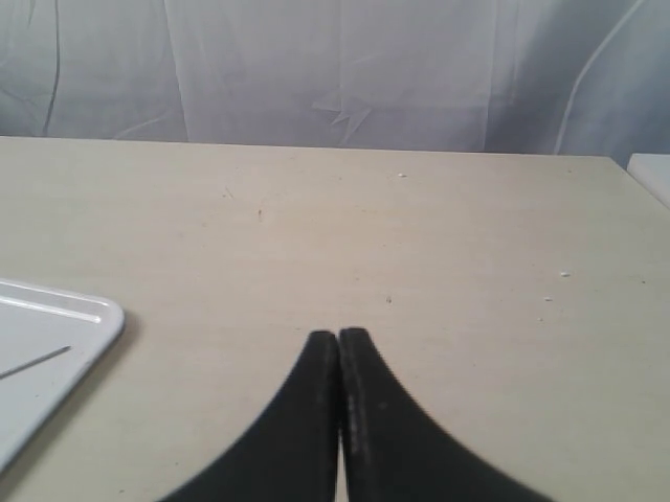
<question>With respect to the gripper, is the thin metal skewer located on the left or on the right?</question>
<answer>Left</answer>
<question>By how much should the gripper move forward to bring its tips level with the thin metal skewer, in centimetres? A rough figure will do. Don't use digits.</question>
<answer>Twenty-one centimetres</answer>
